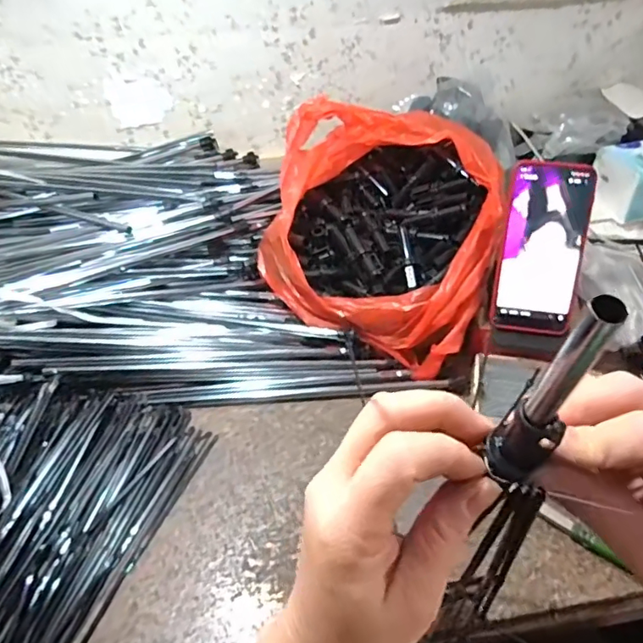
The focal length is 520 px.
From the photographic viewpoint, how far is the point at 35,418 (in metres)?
0.495

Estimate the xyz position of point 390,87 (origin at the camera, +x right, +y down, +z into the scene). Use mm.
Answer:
(104, -349, 761)

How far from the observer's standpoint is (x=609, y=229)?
70.6 cm

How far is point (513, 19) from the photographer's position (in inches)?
28.38

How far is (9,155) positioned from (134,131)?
167mm

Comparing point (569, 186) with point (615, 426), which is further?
point (569, 186)

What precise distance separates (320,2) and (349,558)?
2.290ft

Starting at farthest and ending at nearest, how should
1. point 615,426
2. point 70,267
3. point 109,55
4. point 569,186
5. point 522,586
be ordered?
point 109,55 > point 70,267 > point 569,186 > point 522,586 > point 615,426

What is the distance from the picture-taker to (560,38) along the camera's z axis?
0.753m

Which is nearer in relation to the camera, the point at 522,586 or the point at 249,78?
the point at 522,586

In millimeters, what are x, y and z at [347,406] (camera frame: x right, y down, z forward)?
(28, 86, 536)

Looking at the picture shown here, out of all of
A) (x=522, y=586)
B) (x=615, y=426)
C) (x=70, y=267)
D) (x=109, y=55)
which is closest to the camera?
(x=615, y=426)

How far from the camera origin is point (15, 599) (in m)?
0.410

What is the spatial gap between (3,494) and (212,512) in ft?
0.546

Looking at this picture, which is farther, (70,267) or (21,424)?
(70,267)

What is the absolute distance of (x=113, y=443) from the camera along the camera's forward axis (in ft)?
1.632

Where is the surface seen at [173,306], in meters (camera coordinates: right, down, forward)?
(-0.167, -0.018, 0.605)

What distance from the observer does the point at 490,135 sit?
2.202 feet

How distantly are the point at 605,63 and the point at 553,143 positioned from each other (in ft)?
0.667

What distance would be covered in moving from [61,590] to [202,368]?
0.229 meters

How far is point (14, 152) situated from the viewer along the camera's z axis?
2.451 ft

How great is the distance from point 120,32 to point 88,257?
0.299 m

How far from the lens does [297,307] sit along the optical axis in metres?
0.572
